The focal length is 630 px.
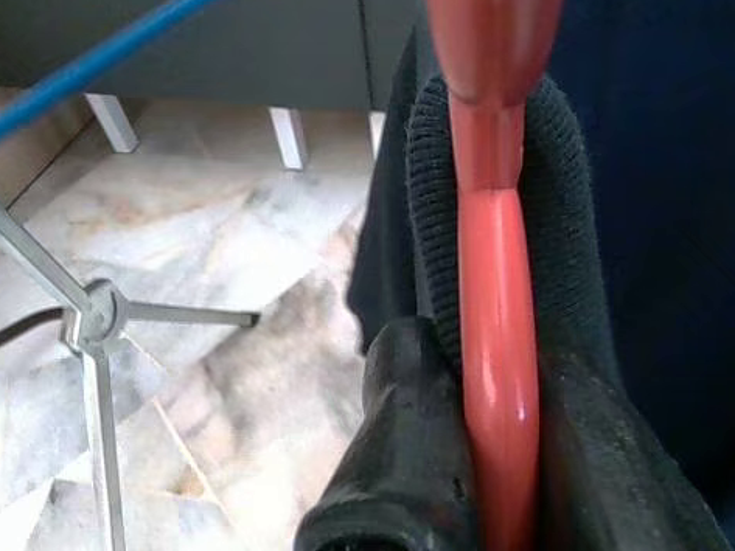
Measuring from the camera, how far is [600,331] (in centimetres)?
9.2

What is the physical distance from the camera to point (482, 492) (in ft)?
0.217

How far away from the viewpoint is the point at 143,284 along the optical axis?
112.3 centimetres

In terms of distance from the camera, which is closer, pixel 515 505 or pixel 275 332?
pixel 515 505

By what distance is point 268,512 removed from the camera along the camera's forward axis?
32.23 inches

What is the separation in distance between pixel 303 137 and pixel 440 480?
1.259 meters

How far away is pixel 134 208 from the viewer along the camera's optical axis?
4.155 feet

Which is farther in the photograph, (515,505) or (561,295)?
(561,295)

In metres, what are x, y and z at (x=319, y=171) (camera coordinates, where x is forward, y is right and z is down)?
(1.280, -0.098, -0.211)

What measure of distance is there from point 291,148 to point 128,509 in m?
0.712

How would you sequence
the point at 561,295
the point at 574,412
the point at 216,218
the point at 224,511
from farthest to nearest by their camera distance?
the point at 216,218
the point at 224,511
the point at 561,295
the point at 574,412

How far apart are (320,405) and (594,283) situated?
853 millimetres

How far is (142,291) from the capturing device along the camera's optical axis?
1.114 m

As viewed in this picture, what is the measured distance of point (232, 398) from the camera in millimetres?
944

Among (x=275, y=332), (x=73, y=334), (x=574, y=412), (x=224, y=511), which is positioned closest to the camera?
(x=574, y=412)

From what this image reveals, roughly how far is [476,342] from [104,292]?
689mm

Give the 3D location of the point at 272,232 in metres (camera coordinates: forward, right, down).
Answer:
(1.179, -0.177, -0.082)

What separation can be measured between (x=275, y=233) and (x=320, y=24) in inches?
15.96

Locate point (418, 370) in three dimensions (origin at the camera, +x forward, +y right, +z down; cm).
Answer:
(7.4, 0.6, 1.1)

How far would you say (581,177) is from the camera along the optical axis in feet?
0.298

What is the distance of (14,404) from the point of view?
974 millimetres

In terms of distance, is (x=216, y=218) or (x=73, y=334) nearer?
(x=73, y=334)

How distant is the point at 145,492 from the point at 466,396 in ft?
2.933
